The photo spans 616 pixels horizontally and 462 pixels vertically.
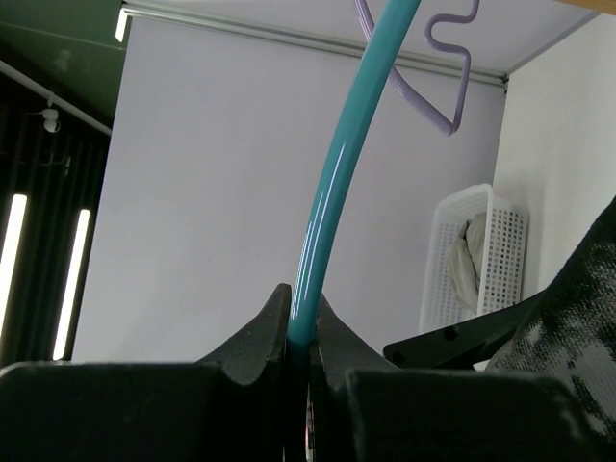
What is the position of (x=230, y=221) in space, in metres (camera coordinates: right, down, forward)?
(-0.191, -0.031, 0.931)

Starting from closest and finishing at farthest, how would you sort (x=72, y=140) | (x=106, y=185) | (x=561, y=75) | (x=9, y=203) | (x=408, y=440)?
1. (x=408, y=440)
2. (x=561, y=75)
3. (x=106, y=185)
4. (x=9, y=203)
5. (x=72, y=140)

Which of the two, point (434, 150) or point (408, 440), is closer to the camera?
point (408, 440)

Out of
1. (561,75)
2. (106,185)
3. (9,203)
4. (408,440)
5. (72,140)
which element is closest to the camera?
(408,440)

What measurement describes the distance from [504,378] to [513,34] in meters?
0.948

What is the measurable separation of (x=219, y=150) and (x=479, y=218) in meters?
0.612

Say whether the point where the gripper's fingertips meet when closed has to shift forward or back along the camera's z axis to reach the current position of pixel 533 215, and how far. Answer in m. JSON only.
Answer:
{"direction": "forward", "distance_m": 0.575}

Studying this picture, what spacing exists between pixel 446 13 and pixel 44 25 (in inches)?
58.74

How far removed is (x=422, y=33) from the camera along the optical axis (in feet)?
2.758

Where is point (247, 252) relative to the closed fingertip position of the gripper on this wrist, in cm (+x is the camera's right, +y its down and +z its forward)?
(-14.5, 2.5, 78.7)

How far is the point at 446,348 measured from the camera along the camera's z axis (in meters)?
0.207

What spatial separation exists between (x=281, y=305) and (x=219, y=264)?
0.847 meters

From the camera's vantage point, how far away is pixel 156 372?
3.3 centimetres

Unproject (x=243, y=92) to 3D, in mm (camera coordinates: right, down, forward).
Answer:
(-157, -349, 927)

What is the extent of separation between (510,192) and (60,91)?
2.463 metres

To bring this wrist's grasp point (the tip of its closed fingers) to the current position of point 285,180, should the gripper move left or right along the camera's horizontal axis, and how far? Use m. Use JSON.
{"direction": "left", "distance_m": 0.052}

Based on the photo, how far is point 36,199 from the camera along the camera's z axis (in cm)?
243.8

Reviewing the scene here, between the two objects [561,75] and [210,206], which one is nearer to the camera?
[561,75]

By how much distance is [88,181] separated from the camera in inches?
117.44

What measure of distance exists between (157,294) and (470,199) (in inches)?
29.87

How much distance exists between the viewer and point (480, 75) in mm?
951

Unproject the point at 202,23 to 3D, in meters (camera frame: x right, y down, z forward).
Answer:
(-0.254, -0.509, 0.902)

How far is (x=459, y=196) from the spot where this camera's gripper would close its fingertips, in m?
0.765

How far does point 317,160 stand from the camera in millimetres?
944

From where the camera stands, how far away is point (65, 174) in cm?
269.7

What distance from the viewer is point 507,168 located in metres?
0.836
